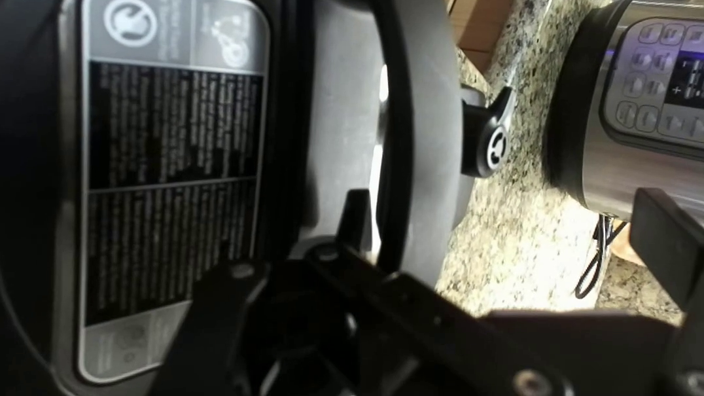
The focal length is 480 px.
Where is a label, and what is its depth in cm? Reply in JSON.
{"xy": [176, 38], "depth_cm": 12.1}
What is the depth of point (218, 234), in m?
0.14
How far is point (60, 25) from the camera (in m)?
0.10
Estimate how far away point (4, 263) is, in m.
0.11
